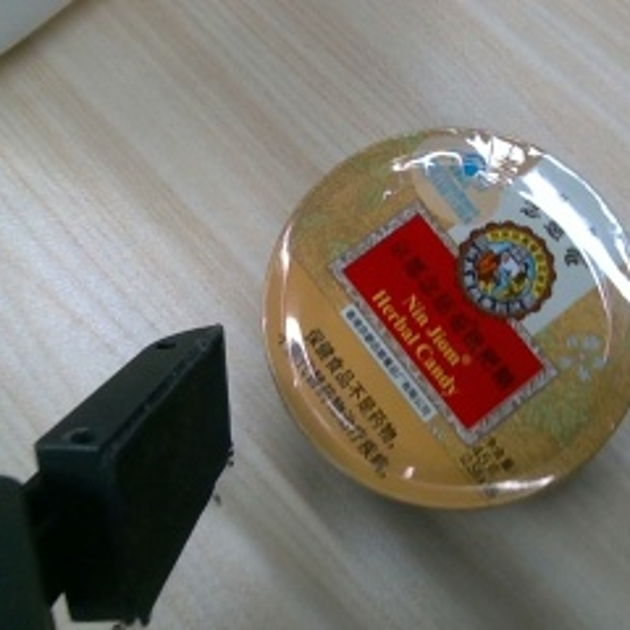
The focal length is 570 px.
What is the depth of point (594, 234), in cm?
10.1
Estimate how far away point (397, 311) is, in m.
0.098
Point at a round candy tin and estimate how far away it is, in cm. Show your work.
Position in the image: (452, 321)
Opposite edges: (454, 129), (454, 505)
Size in pixels = 505 - 129 = 376 px
Actual size ~ 6.5 cm
Distance from the camera = focal length * actual size / size in pixels = 570 * 6.5 / 376 = 9.9 cm
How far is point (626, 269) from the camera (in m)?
0.101
